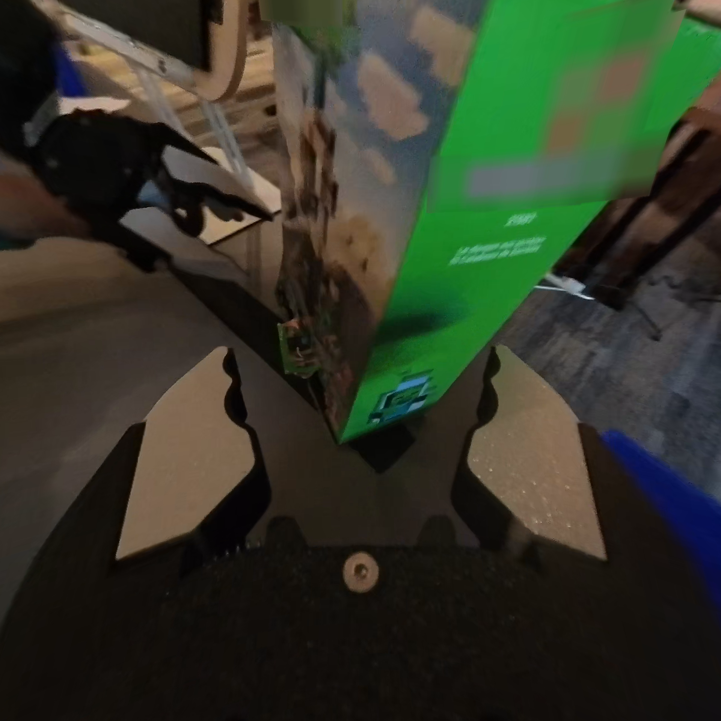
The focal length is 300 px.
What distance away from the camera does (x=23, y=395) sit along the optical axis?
28.7 cm

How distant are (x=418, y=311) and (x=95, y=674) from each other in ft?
0.433

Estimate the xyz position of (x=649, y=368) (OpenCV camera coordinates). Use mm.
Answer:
(1104, 31, 1154)

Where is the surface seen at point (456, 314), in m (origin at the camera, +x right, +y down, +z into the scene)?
(0.048, -0.023, 0.152)

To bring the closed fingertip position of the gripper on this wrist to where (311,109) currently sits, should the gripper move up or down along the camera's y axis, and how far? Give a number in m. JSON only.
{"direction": "up", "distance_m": 0.114}

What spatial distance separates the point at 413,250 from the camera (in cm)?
10.5

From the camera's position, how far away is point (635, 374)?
1.137m

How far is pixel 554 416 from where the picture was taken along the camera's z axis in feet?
0.281

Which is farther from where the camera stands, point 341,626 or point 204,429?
point 204,429

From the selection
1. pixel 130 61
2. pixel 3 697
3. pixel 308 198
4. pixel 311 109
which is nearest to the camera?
pixel 3 697

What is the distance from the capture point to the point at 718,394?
110.7cm

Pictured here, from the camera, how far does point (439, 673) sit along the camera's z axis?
1.56 inches

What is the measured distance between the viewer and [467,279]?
12.9 centimetres

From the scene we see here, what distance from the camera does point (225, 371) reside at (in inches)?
4.13

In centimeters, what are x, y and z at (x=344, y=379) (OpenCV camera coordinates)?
(-1.1, 1.3, 20.5)

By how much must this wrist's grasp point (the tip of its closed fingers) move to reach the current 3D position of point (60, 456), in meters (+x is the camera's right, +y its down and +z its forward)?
(-0.258, 0.091, 0.116)

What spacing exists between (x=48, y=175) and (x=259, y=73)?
3.231 meters

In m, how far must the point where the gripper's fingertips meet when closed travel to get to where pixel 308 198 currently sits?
0.107

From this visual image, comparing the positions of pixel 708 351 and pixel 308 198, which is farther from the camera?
pixel 708 351

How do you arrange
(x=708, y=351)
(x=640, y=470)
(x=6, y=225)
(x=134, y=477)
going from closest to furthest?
1. (x=134, y=477)
2. (x=640, y=470)
3. (x=6, y=225)
4. (x=708, y=351)

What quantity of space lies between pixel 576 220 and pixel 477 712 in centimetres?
14.6

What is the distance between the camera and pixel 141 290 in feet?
1.175

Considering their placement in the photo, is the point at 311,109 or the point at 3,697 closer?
the point at 3,697

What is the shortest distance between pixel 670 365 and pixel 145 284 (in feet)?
5.456

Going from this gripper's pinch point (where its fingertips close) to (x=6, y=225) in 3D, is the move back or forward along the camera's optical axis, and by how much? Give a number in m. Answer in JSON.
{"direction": "forward", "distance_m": 0.117}

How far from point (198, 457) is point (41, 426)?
320mm
